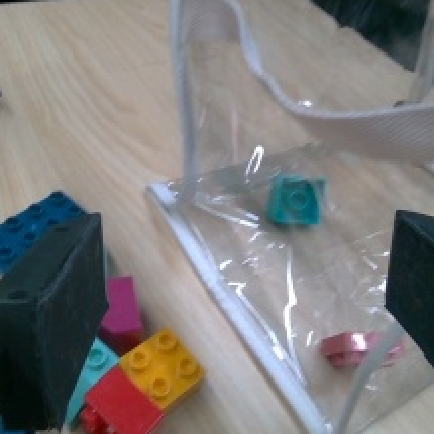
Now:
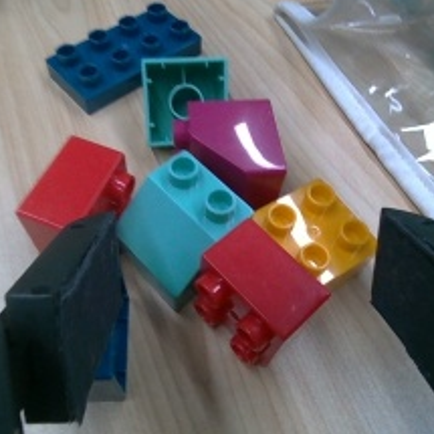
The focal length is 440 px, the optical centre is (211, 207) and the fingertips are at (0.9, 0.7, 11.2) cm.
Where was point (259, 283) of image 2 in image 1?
[120, 411]
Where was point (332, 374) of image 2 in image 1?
out of view
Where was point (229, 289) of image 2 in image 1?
[100, 417]
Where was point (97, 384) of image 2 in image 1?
out of view
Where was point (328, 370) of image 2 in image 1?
out of view
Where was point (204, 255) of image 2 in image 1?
[85, 395]
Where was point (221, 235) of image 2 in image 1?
[96, 379]
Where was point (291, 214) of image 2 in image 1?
[146, 357]
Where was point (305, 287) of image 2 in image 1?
[150, 410]
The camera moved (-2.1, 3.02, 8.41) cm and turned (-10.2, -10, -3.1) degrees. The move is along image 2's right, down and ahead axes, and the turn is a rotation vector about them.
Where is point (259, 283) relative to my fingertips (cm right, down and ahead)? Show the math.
In image 1: (120, 411)
Lens distortion: small
Corrected for the turn = (120, 411) rotated by (10.2, 10, 3.1) degrees = (193, 316)
Parallax in x = 193 - 259 = -66 px
Pixels from centre = 193 - 211 = -18 px
Depth = (focal length × move right - pixels from centre × move ahead) / parallax = (440 × (-2.1) - (-18) × 8.41) / (-66) = (-924 - (-151.38)) / (-66) = -772.62 / (-66) = 11.7 cm
Right of the camera = (x - centre x) × depth / focal length = (259 - 211) × 11.7 / 440 = 1.3 cm
Down from the camera = (y - centre y) × depth / focal length = (283 - 207) × 11.7 / 440 = 2.0 cm
From the fingertips = (right, down, depth) - fingertips = (1.3, 2.0, 11.7) - (0.9, 0.7, 11.2) = (0.4, 1.3, 0.5) cm
Between the fingers? maybe
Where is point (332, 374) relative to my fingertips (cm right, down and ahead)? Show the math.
In image 1: out of view, so can't triangulate
Depth ≈ 13.5 cm
Right of the camera = (x - centre x) × depth / focal length = (332 - 211) × 13.5 / 440 = 3.7 cm
Down from the camera = (y - centre y) × depth / focal length = (374 - 207) × 13.5 / 440 = 5.1 cm
From the fingertips = (right, down, depth) - fingertips = (3.7, 5.1, 13.5) - (0.9, 0.7, 11.2) = (2.8, 4.4, 2.3) cm
Between the fingers? no
